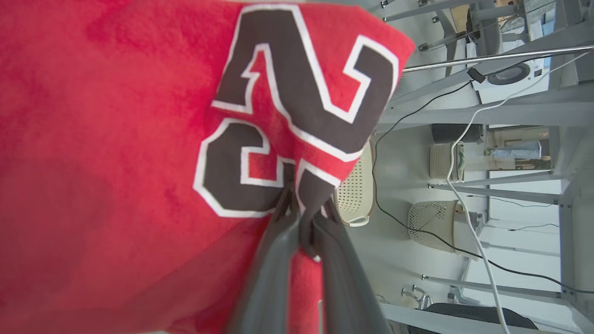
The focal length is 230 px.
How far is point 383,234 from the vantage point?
4.512 feet

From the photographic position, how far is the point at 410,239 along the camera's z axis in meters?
1.610

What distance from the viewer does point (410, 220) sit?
157.1 centimetres

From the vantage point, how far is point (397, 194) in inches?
59.21

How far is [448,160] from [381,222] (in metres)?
0.905

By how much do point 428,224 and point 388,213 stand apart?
1.057 feet

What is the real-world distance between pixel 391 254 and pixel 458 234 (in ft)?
1.385

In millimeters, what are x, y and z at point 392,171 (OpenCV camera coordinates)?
(623, 29, 1458)

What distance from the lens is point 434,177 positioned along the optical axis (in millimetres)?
1837

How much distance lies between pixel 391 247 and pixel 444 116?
1001 millimetres

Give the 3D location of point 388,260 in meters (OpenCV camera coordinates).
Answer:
(0.578, 0.578, 1.402)

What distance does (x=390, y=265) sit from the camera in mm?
1415

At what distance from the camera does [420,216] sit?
152.6 cm

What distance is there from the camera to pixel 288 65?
7.9cm

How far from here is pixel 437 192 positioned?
1.859 m

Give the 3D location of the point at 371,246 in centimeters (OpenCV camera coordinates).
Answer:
(42.8, 44.6, 127.7)
